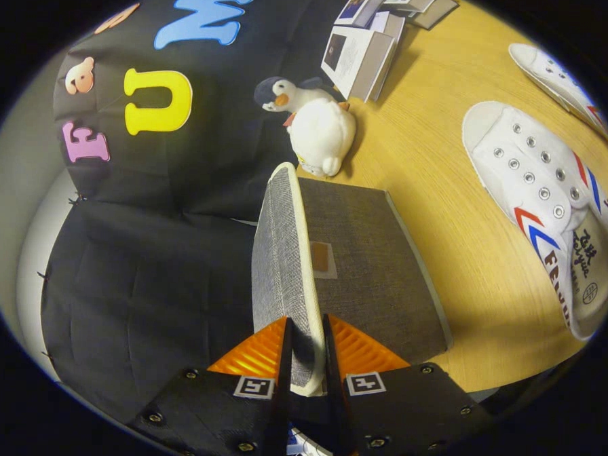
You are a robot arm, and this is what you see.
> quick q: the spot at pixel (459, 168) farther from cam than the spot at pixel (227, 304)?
nope
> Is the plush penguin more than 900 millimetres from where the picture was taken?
nope
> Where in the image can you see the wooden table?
(447, 202)
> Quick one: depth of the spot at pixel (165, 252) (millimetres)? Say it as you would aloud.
eight hundred forty-nine millimetres
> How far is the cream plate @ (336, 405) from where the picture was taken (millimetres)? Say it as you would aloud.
no cream plate in this image
